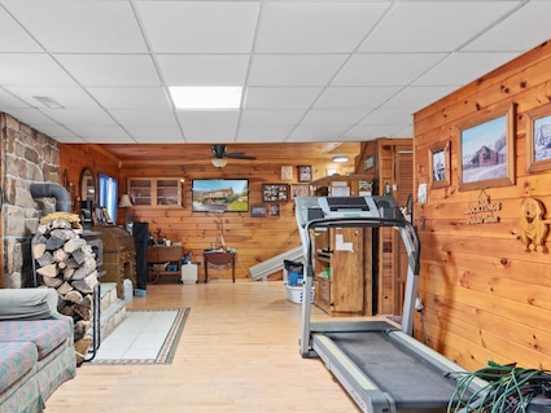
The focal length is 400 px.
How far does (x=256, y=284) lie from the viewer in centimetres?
818

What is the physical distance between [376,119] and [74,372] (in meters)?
4.01

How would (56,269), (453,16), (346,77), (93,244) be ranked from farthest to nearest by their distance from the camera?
(93,244) > (56,269) > (346,77) > (453,16)

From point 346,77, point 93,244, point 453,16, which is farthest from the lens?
point 93,244

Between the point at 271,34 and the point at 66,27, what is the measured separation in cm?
121

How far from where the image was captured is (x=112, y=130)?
15.3 feet

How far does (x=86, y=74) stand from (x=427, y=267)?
3.55 metres

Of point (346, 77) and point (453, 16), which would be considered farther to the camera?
point (346, 77)

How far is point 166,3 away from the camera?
2059mm

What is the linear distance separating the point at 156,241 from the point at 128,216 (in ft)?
2.81

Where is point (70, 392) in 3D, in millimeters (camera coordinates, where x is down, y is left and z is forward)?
(1432, 1571, 2794)

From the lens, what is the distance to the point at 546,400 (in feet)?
6.83

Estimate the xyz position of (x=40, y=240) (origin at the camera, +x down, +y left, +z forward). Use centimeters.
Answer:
(36, 252, 395)

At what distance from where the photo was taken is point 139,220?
8538 mm

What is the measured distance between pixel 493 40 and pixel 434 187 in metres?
1.50

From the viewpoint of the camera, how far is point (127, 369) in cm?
329

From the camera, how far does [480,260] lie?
3.34 m

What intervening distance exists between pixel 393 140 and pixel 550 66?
3.00 m

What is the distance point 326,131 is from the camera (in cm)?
521

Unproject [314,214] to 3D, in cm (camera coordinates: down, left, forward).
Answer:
(8, -36, 397)

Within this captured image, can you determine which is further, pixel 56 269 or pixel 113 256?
pixel 113 256

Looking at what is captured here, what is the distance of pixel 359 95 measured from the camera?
12.4 ft

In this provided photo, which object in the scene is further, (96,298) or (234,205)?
(234,205)
